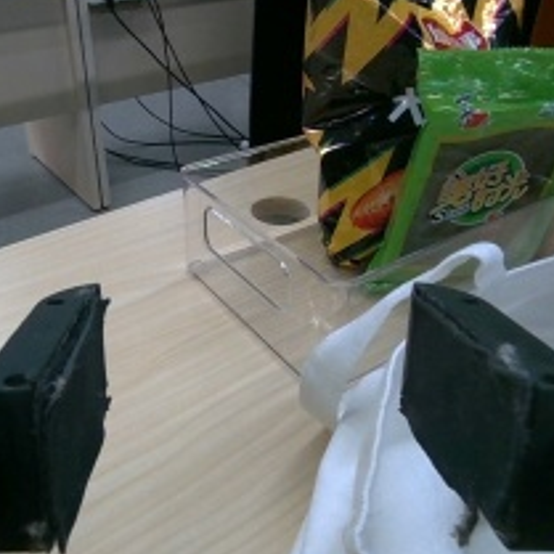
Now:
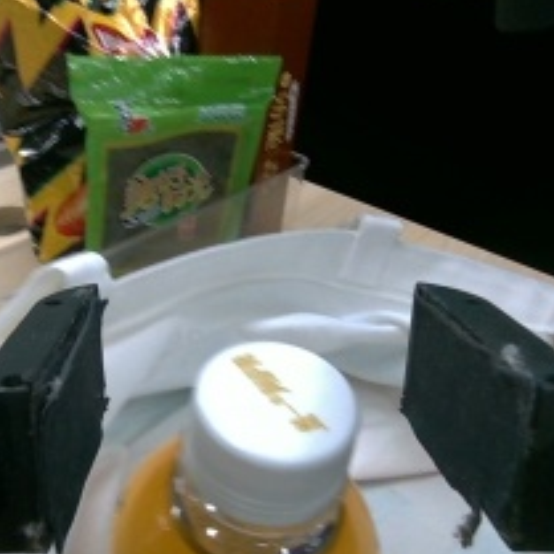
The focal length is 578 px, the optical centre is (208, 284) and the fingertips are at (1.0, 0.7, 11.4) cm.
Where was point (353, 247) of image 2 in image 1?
out of view
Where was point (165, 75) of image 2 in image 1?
[516, 68]
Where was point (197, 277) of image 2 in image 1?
out of view
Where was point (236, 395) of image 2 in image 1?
out of view
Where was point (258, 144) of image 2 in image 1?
out of view
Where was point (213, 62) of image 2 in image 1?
out of view
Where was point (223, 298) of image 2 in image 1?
out of view
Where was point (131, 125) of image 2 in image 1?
[470, 120]
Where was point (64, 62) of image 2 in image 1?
[407, 56]
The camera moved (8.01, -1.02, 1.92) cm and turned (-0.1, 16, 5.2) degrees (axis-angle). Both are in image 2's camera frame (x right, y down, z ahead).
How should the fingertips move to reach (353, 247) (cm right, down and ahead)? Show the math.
Match in image 1: out of view, so can't triangulate
Depth by eye ≈ 30.3 cm
Right of the camera = (x - centre x) × depth / focal length = (353 - 208) × 30.3 / 578 = 7.6 cm
Down from the camera = (y - centre y) × depth / focal length = (247 - 284) × 30.3 / 578 = -1.9 cm
From the fingertips = (right, down, depth) - fingertips = (7.6, -1.9, 30.3) - (1.0, 0.7, 11.4) = (6.6, -2.6, 18.9) cm
Between the fingers? no
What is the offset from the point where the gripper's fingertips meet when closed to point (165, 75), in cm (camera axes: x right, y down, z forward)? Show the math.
Match in image 1: (516, 68)
Lens distortion: small
With the camera's turn undone = (516, 68) rotated by (0.1, -16, -5.2) degrees = (314, 70)
Shift in x = 314 - 165 = 149 px
Pixels from centre = 314 - 208 = 106 px
Depth = (focal length × move right - pixels from centre × move ahead) / shift = (578 × 8.01 - 106 × 1.92) / 149 = (4629.78 - 203.52) / 149 = 4426.26 / 149 = 29.7 cm
Right of the camera = (x - centre x) × depth / focal length = (165 - 208) × 29.7 / 578 = -2.2 cm
Down from the camera = (y - centre y) × depth / focal length = (75 - 284) × 29.7 / 578 = -10.7 cm
From the fingertips = (right, down, depth) - fingertips = (-2.2, -10.7, 29.7) - (1.0, 0.7, 11.4) = (-3.2, -11.4, 18.3) cm
Between the fingers? no
